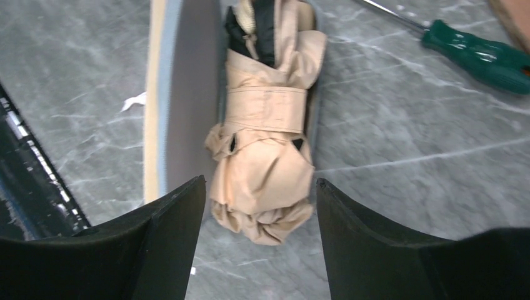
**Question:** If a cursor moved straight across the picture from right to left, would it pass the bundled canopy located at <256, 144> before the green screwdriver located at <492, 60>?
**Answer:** No.

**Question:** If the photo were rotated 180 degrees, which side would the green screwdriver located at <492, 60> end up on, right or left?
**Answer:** Left.

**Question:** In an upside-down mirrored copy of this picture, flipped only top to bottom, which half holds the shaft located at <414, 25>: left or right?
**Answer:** Right.

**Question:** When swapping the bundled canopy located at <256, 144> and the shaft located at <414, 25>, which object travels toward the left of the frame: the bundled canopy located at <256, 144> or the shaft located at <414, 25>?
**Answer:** The shaft.

